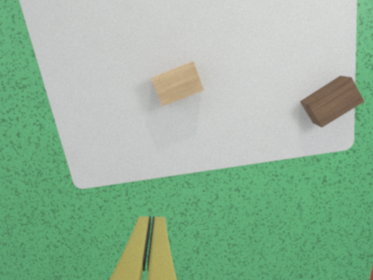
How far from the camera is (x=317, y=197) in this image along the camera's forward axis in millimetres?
435

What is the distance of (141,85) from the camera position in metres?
0.37

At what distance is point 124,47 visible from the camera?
0.35 metres

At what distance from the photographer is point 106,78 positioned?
36.3 centimetres

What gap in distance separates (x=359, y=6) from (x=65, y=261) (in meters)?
0.58

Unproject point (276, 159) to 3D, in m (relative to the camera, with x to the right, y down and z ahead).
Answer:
(0.133, 0.028, 0.411)

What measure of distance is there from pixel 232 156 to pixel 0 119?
0.35m

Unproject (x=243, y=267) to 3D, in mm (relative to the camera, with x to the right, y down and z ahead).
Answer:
(95, 217, 472)

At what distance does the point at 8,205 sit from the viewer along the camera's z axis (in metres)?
0.42

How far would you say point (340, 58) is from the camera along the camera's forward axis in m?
0.37

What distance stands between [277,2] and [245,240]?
0.36 m

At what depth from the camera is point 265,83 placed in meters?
0.38

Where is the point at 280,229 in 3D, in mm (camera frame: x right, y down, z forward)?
(152, 144, 451)

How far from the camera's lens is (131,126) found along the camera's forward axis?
0.39 meters

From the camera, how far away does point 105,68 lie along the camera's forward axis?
1.176 feet
